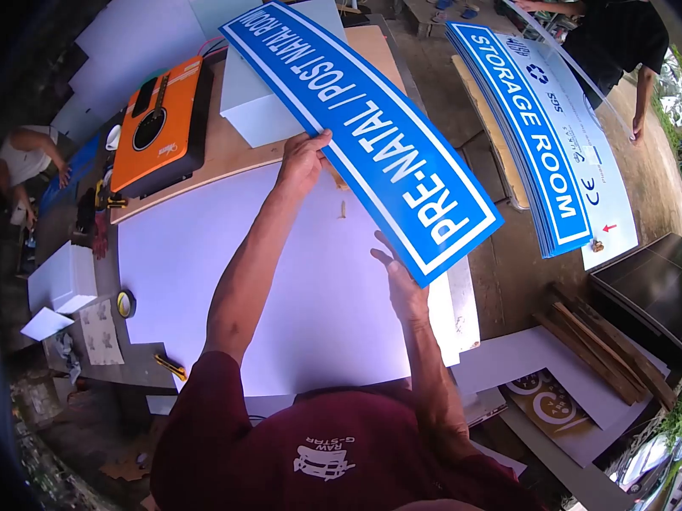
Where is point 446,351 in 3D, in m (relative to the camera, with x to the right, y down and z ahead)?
(0.253, 0.232, 0.568)

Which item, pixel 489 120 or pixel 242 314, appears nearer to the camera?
pixel 242 314

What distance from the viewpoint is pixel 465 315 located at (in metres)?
0.60

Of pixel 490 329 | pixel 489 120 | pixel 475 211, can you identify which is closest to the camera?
pixel 475 211

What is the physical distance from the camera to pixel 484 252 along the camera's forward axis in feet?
4.25

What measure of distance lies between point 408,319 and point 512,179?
0.53 meters

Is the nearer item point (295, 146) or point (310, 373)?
point (295, 146)

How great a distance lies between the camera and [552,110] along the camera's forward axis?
61.4 cm

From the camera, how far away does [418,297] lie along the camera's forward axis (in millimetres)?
387

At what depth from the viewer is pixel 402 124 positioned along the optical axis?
0.42 meters

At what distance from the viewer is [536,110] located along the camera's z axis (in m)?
0.56

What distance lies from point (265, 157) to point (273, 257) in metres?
0.39

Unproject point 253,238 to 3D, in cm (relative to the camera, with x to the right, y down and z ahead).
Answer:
(-12.5, -2.5, 36.2)

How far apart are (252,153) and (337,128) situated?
34.1 cm

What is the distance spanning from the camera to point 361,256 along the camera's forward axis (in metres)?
0.61

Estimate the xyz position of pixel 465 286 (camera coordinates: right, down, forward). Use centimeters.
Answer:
(30.8, 7.6, 59.6)

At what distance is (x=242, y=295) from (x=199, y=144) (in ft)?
1.77

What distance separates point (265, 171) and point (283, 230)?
0.29m

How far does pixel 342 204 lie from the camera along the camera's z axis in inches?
24.87

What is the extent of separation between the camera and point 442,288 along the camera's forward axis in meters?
0.59

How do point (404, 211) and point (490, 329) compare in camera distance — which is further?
point (490, 329)

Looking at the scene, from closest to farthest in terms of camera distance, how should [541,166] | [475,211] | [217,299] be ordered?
[217,299] → [475,211] → [541,166]

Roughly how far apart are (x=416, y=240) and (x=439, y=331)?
0.29 meters
